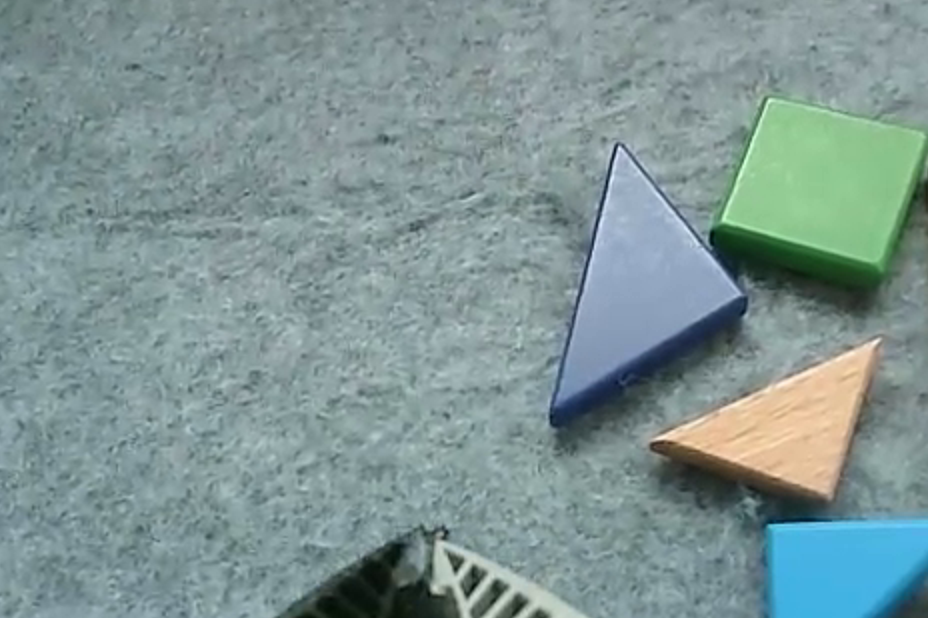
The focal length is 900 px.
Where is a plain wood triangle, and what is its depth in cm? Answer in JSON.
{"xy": [781, 443], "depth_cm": 16.7}
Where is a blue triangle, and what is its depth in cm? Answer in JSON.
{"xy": [655, 293], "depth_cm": 18.2}
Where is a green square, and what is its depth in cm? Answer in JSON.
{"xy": [825, 183], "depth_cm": 18.2}
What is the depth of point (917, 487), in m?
0.169
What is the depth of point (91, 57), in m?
0.247
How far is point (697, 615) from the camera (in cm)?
16.9
